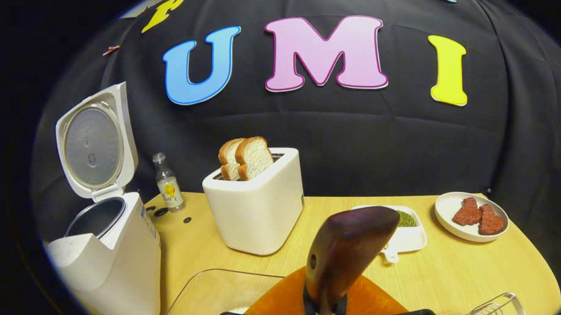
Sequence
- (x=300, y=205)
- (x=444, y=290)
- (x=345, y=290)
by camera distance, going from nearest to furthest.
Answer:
(x=345, y=290) → (x=444, y=290) → (x=300, y=205)

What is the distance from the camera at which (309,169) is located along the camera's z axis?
0.592 m

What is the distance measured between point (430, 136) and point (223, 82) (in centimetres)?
68.2

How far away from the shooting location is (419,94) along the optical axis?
0.454 meters

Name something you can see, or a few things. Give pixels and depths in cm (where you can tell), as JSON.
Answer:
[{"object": "wooden spoon", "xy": [350, 244], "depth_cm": 6.0}, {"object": "rice cooker", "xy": [115, 268]}, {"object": "small bottle", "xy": [166, 183], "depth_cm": 50.3}, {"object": "divided dish", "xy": [405, 234], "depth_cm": 28.5}, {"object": "white toaster", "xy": [255, 201], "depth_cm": 29.1}, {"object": "clear container", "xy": [213, 304]}]

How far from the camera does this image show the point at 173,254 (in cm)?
34.0

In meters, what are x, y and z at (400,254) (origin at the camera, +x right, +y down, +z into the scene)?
(0.201, 0.189, 0.250)

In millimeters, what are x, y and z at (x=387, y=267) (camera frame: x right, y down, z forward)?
(165, 200, 233)

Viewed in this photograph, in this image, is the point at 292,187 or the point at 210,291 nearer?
the point at 210,291

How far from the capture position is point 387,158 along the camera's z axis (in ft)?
1.736

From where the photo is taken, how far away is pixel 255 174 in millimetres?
328

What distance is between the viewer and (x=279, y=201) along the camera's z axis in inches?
13.40

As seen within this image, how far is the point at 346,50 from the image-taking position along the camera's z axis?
471mm

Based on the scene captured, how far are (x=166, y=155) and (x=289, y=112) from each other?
0.520 metres

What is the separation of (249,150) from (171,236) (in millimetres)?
343

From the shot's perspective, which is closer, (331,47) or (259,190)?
(259,190)

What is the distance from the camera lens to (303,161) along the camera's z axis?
1.938 feet

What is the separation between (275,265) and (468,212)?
0.442 meters
